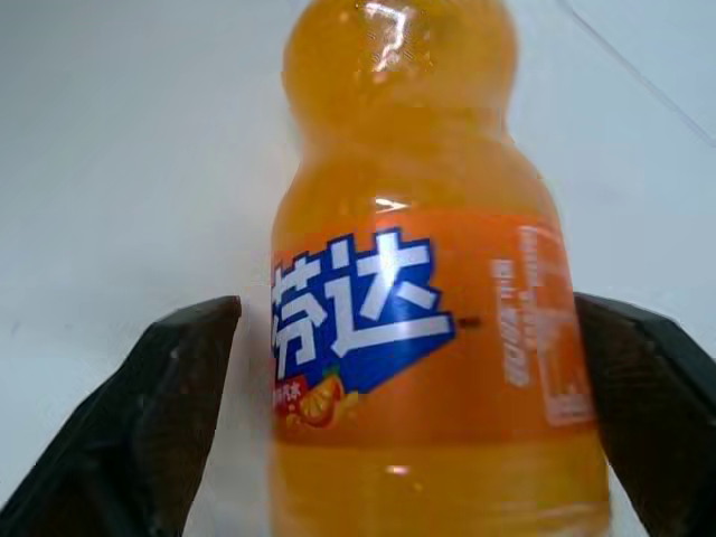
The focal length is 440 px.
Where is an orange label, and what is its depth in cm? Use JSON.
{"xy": [426, 329], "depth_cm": 6.8}
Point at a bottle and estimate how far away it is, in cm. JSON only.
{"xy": [441, 246], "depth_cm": 7.0}
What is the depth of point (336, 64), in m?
0.09
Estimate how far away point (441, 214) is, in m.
0.07
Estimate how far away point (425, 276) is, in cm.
6.8
